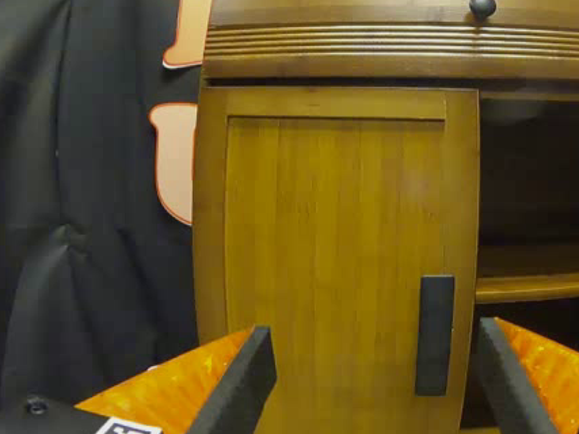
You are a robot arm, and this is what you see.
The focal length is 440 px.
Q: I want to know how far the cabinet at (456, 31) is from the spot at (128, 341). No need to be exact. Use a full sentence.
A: Measured in 3D, the distance from the cabinet at (456, 31) to the spot at (128, 341) is 111 cm.
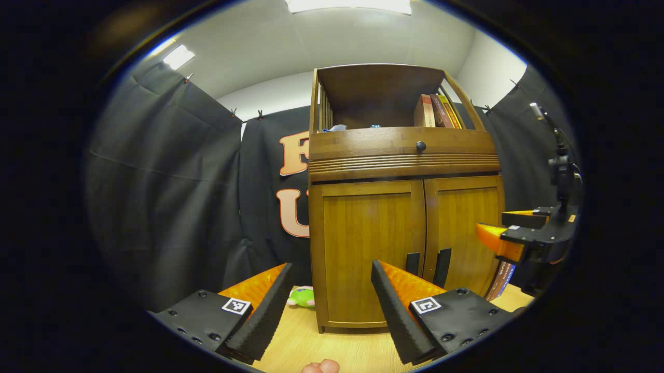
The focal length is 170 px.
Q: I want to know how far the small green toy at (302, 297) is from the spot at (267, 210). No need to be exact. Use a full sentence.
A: Measured in 3D, the distance from the small green toy at (302, 297) to the spot at (267, 210) is 64 cm.
